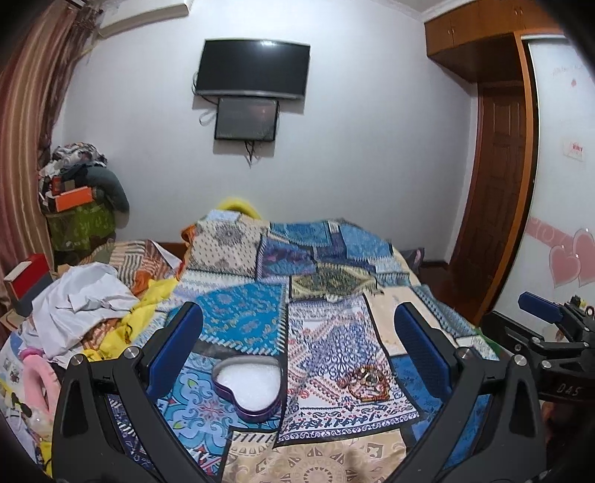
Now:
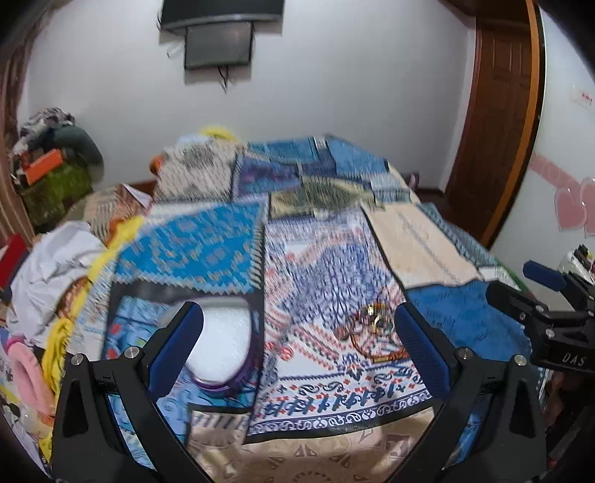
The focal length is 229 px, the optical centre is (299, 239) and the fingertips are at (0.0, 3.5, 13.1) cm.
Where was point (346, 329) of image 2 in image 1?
[345, 381]
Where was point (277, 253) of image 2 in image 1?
[297, 328]
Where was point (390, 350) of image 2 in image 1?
[373, 395]
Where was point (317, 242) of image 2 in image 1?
[328, 321]
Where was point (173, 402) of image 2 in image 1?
[218, 425]
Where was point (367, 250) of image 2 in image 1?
[365, 329]
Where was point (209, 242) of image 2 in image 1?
[244, 314]
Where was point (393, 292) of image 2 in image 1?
[380, 359]
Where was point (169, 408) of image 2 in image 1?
[215, 428]
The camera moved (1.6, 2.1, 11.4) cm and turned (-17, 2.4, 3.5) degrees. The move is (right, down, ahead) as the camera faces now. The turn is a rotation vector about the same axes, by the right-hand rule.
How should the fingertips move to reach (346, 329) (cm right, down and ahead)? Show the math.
Same point in image 1: (345, 381)
Lens distortion: too large to triangulate
Depth by eye: about 19.5 cm
Right of the camera: about 4.4 cm
Down from the camera: about 8.2 cm
Offset = (right, down, depth) - fingertips = (4.4, 8.2, 19.5) - (0.0, 3.5, 13.1) = (4.4, 4.7, 6.4) cm
Is that point where the fingertips would close? no
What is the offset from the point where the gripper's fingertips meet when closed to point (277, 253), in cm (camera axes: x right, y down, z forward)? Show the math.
Same point in image 1: (297, 328)
Lens distortion: small
Without the rotation = (297, 328) rotated by (17, -2.4, -3.5) degrees = (291, 256)
Shift in x = 291 - 277 = 14 px
Pixels from centre = 291 - 299 = -8 px
Depth = (focal length * move right - pixels from centre * move ahead) / shift = (229 * 1.6 - (-8) * 11.4) / 14 = (366.4 - (-91.2)) / 14 = 457.6 / 14 = 32.7 cm
Right of the camera = (x - centre x) * depth / focal length = (277 - 299) * 32.7 / 229 = -3.1 cm
Down from the camera = (y - centre y) * depth / focal length = (253 - 239) * 32.7 / 229 = 2.0 cm
Offset = (right, down, depth) - fingertips = (-3.1, 2.0, 32.7) - (0.0, 3.5, 13.1) = (-3.1, -1.5, 19.6) cm
Is that point where the fingertips would close? no
